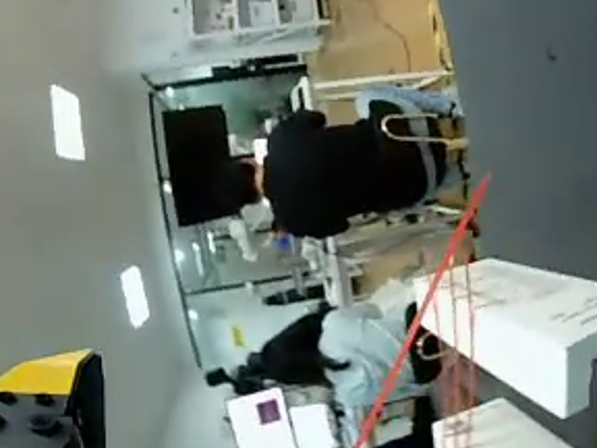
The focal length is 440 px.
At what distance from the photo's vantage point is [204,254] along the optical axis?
19.658ft

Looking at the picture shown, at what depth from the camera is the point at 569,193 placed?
1.153 feet

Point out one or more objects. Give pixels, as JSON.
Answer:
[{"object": "tape", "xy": [401, 361]}]

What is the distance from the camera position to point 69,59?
3.413 metres

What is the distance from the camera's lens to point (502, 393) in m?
0.542

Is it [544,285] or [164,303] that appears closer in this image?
[544,285]

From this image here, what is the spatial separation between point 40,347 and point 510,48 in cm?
301.9

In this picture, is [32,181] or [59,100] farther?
[59,100]

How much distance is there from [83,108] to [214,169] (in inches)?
93.10

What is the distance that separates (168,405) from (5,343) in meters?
3.279

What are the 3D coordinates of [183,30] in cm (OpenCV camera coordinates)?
(-131.4, -208.0, 435.5)

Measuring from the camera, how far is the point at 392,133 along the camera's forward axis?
58.94 inches

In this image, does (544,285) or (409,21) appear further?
(409,21)

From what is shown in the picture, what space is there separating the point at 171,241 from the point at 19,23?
3.849 meters

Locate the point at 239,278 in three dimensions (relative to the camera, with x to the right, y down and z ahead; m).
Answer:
(-0.839, 0.781, 6.128)

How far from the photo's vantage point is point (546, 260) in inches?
15.93

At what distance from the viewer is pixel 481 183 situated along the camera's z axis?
0.512 metres

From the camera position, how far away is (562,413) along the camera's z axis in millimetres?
248
